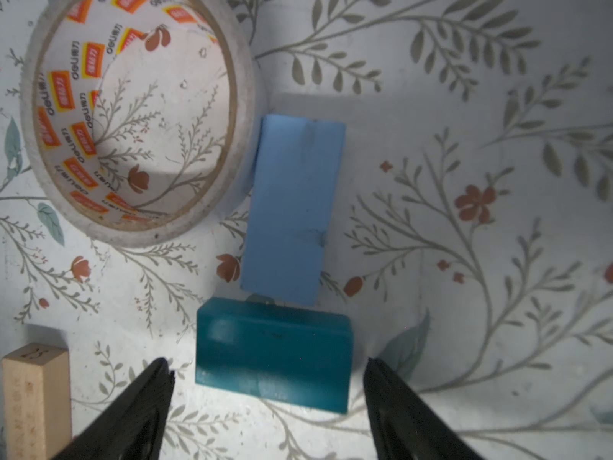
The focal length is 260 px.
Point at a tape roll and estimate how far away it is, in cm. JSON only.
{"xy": [136, 131], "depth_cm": 11.6}
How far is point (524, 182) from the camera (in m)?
0.090
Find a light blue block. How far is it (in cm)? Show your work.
Location: (294, 207)
Endpoints: (251, 202), (330, 215)
Apparent size = √((330 − 251)² + (215 − 202)²) = 80 px
Real size ≈ 2.8 cm
Distance = focal length × real size ÷ apparent size = 260 × 2.8 ÷ 80 = 9.1 cm
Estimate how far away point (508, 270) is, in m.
0.093
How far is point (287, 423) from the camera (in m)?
0.116
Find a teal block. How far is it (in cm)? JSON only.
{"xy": [272, 354], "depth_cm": 9.6}
